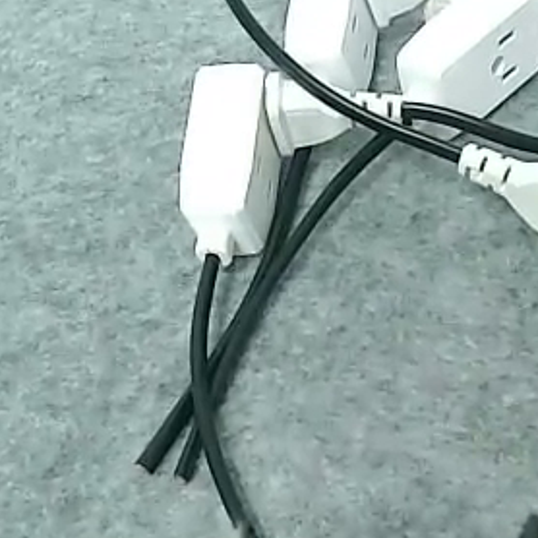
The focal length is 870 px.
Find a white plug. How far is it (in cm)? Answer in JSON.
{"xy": [229, 155], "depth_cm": 24.1}
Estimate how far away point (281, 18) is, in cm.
32.0
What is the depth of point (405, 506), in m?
0.207
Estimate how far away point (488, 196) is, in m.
0.258
